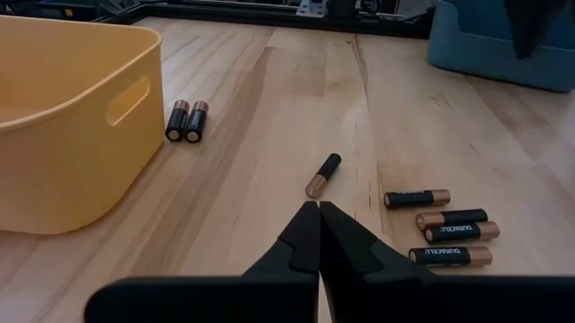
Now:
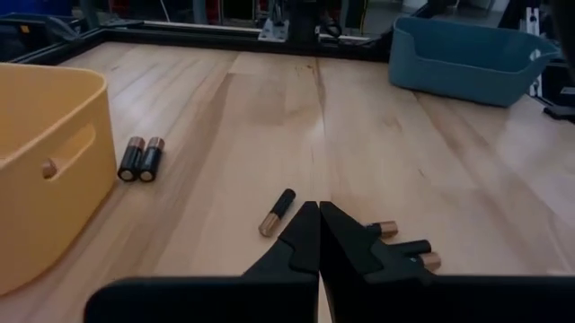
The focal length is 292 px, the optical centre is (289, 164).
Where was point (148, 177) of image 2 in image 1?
[194, 137]
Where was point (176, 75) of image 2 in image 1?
[215, 48]
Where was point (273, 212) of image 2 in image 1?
[320, 174]
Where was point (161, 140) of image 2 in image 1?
[205, 104]
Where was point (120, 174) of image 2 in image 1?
[168, 133]
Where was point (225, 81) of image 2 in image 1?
[264, 54]
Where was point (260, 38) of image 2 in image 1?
[298, 13]
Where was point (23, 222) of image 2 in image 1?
[88, 162]
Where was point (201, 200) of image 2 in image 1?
[246, 162]
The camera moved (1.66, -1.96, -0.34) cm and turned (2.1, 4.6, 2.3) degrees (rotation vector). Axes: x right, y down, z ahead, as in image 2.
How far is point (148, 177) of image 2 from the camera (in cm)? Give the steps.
Match in image 1: (194, 137)
Lens distortion: small
With the camera's turn undone = (194, 137) rotated by (-2.1, -4.6, -2.3) degrees = (167, 152)
Parallax in y = 152 − 177 = -25 px
Pixels from centre = 152 − 164 = -12 px
Depth = (focal length × move down − pixels from centre × move ahead) / parallax = (292 × (-1.96) − (-12) × (-0.34)) / (-25) = (-572.32 − 4.08) / (-25) = -576.4 / (-25) = 23.1 cm
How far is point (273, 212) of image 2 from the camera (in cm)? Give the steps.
Match in image 1: (320, 174)
Lens distortion: small
With the camera's turn undone = (320, 174) rotated by (-2.1, -4.6, -2.3) degrees = (297, 184)
Parallax in y = 184 − 212 = -28 px
Pixels from centre = 184 − 164 = 20 px
Depth = (focal length × move down − pixels from centre × move ahead) / parallax = (292 × (-1.96) − 20 × (-0.34)) / (-28) = (-572.32 − (-6.8)) / (-28) = -565.52 / (-28) = 20.2 cm
